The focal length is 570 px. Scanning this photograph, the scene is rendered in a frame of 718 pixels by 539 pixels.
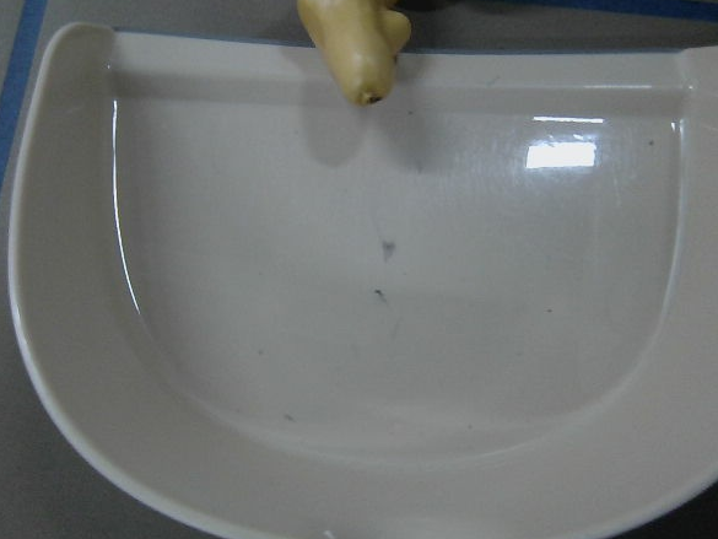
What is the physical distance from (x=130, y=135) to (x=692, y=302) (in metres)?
0.223

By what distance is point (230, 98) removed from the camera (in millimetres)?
230

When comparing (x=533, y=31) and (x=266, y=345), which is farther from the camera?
(x=533, y=31)

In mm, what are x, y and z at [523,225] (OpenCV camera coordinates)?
(63, -17, 217)

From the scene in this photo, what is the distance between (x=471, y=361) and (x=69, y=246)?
0.149 m

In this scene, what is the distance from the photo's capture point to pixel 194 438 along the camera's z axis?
186mm

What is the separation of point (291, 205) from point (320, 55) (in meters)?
0.062

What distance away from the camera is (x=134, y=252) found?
0.710 ft

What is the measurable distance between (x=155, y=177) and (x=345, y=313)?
9.1cm

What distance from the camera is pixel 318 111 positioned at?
0.228 meters

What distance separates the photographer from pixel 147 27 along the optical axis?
24.5cm

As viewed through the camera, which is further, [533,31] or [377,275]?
[533,31]

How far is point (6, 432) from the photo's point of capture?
0.700 feet

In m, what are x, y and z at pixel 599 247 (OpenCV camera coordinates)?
(0.091, -0.008, 0.215)

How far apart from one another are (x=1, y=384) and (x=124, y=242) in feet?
0.235

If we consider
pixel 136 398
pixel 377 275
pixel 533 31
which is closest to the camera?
pixel 136 398

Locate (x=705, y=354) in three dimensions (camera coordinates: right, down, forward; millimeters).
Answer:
(119, 29, 194)

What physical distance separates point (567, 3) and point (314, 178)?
5.34 inches

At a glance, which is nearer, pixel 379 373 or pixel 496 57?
pixel 379 373

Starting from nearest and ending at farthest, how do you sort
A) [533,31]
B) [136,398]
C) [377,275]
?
1. [136,398]
2. [377,275]
3. [533,31]

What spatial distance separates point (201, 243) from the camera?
0.217 meters

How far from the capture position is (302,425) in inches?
7.81

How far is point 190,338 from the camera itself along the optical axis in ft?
0.687
